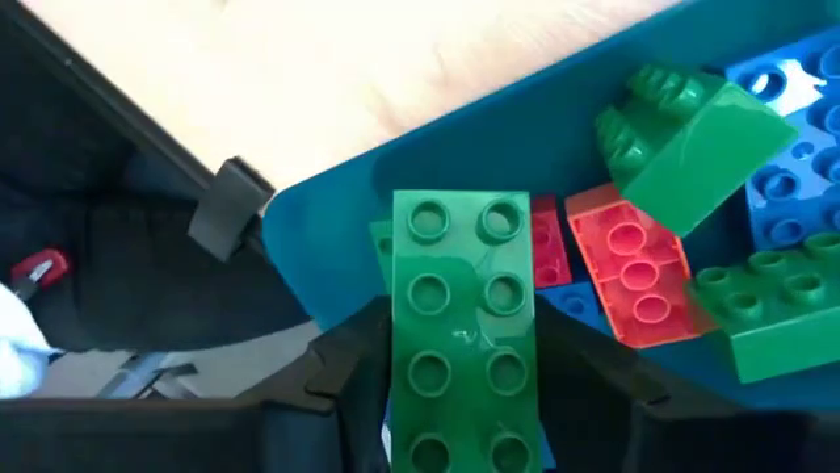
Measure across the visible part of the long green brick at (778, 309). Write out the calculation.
True size ≈ 3.6 cm
Edges: (761, 253), (797, 369)
Size in the image = √((797 − 761)² + (369 − 253)²) = 121 px
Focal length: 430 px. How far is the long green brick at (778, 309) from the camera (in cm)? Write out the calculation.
Depth = focal length × true size / size in the image = 430 × 3.6 / 121 = 12.8 cm
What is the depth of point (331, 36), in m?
0.16
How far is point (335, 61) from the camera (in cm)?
16.8
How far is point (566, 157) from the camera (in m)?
0.16
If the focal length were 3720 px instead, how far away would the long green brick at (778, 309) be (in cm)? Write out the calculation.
Depth = focal length × true size / size in the image = 3720 × 3.6 / 121 = 110.7 cm
